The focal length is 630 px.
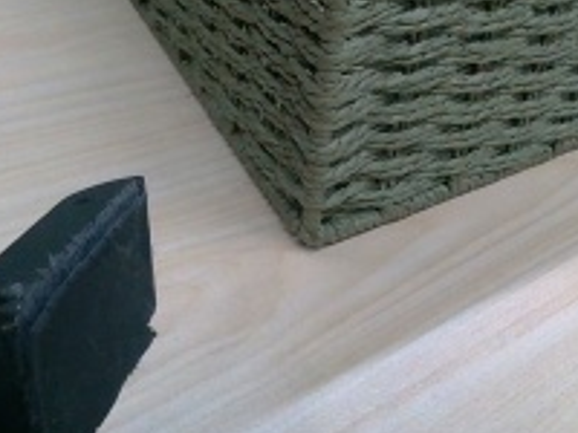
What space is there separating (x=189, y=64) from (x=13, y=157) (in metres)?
0.079

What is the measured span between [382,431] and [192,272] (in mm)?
79

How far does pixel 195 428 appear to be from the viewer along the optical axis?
0.576ft

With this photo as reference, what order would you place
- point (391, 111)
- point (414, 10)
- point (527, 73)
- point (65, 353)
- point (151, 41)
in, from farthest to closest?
point (151, 41)
point (527, 73)
point (391, 111)
point (414, 10)
point (65, 353)

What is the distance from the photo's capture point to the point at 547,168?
0.829 feet

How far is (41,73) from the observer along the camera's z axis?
28.1cm

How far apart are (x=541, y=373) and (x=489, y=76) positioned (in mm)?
96

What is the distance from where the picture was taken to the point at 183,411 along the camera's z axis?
17.9cm

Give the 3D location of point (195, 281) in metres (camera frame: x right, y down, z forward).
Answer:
(-0.030, 0.021, 0.208)

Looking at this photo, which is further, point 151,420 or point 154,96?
point 154,96

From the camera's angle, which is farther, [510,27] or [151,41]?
[151,41]

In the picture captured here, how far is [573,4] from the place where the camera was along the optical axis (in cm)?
19.9

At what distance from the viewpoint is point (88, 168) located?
0.796 ft

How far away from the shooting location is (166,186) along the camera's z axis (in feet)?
0.780

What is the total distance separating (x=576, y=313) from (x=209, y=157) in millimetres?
146

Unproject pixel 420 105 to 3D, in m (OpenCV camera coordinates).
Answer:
(0.042, -0.035, 0.194)

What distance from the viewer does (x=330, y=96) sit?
6.90 inches

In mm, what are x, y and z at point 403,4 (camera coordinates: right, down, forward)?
(31, -58, 167)

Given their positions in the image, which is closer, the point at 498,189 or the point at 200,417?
the point at 200,417

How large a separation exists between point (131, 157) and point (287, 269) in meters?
0.081

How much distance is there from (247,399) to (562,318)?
0.105 m

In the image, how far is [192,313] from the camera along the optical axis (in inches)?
7.90

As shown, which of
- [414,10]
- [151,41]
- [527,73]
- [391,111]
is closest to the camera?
[414,10]
